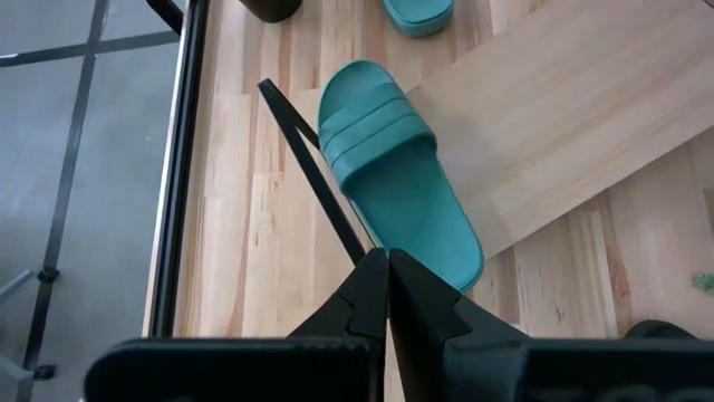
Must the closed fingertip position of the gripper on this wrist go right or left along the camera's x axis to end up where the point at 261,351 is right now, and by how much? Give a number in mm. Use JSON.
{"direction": "left", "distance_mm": 19}

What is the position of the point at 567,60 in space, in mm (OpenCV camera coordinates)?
(215, -148, 371)

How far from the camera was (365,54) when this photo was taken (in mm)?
476

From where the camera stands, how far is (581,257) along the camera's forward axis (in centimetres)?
36.6

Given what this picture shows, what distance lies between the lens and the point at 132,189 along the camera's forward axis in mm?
1592

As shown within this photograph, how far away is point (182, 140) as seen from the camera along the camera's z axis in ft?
1.620

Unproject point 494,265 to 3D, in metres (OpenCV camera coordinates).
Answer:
(0.144, 0.065, 0.383)

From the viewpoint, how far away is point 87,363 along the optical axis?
1.445 m

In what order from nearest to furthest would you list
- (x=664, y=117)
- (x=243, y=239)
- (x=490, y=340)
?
1. (x=490, y=340)
2. (x=664, y=117)
3. (x=243, y=239)

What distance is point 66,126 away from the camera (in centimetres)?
177.1

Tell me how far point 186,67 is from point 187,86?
32 mm

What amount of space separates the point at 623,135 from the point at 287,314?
0.392m

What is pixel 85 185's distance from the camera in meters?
1.657

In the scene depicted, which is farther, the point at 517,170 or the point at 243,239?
the point at 243,239

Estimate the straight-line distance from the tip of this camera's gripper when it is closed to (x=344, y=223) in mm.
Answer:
135

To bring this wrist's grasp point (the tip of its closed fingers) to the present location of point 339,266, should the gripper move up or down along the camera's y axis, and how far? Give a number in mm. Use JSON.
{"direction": "down", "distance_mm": 53}

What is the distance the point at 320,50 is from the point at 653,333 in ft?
1.610

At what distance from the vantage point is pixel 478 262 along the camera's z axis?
0.978ft

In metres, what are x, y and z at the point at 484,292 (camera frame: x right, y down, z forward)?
(0.132, 0.092, 0.380)

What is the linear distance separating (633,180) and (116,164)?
1.899m

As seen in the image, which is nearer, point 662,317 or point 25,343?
point 662,317

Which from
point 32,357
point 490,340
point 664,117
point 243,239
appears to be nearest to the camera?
point 490,340

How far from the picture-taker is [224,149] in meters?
0.489

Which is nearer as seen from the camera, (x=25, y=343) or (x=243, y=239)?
(x=243, y=239)

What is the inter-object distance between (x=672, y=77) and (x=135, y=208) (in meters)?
1.774

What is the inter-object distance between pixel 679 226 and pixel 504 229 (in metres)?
0.176

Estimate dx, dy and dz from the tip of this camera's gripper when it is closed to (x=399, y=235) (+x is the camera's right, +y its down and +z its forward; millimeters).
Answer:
(25, 8, 210)
